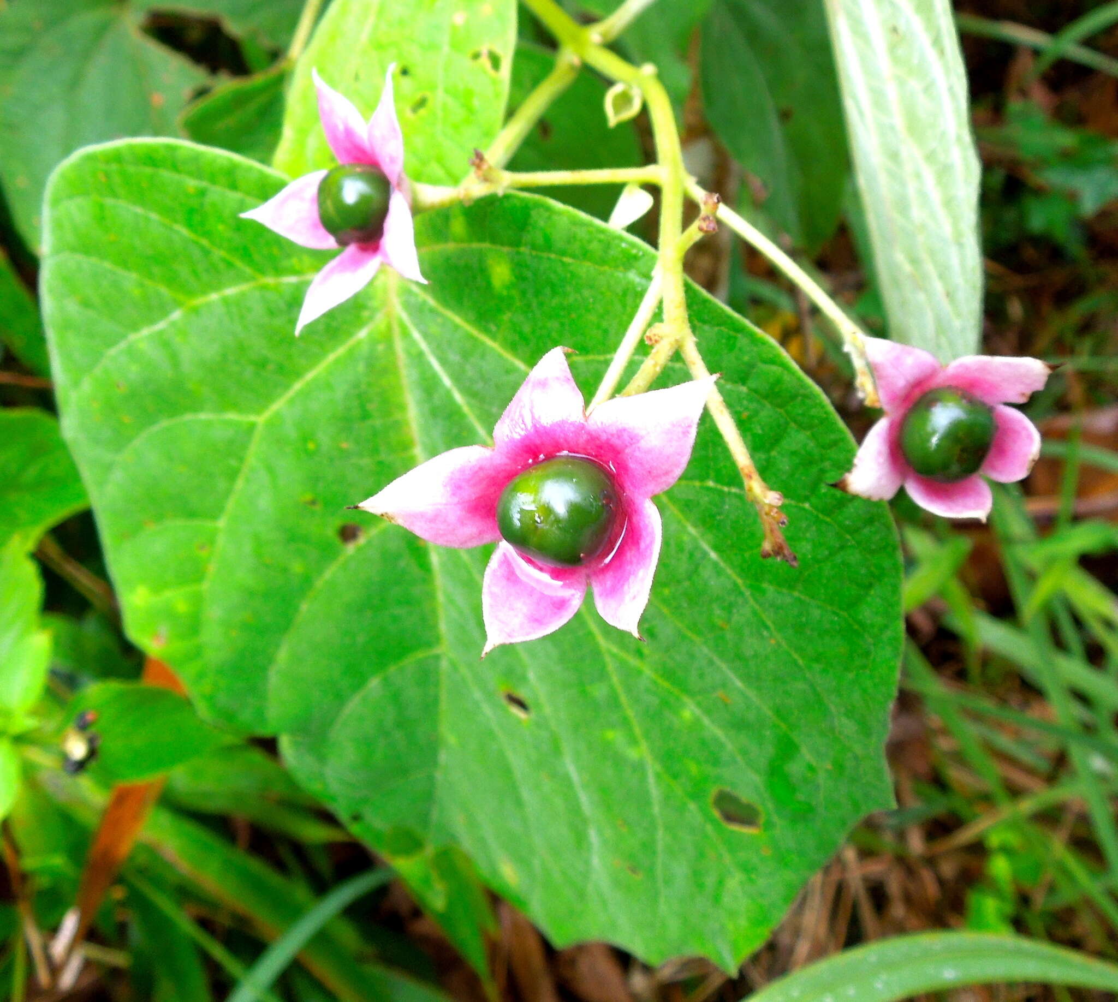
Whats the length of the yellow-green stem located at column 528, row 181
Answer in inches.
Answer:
It comes to about 0.7 inches.
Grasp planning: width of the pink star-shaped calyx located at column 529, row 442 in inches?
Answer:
Approximately 0.8 inches.
